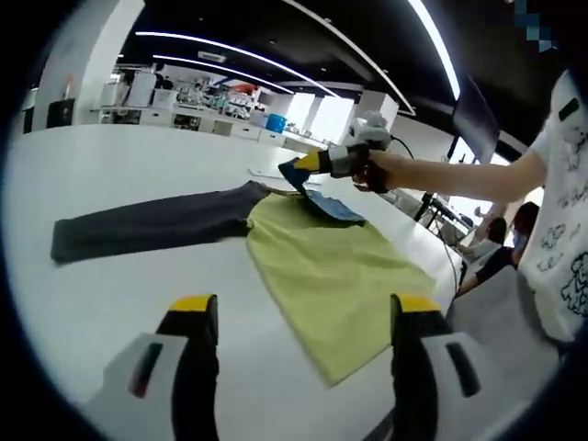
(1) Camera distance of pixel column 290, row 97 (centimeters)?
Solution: 610.2 cm
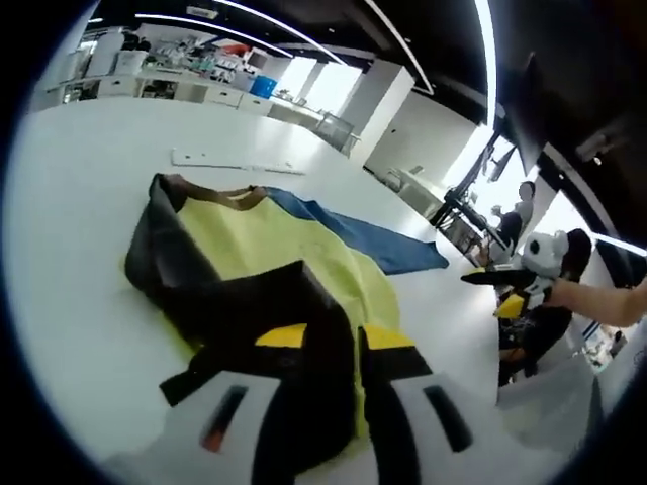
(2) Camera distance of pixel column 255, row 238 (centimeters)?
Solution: 21.9 cm
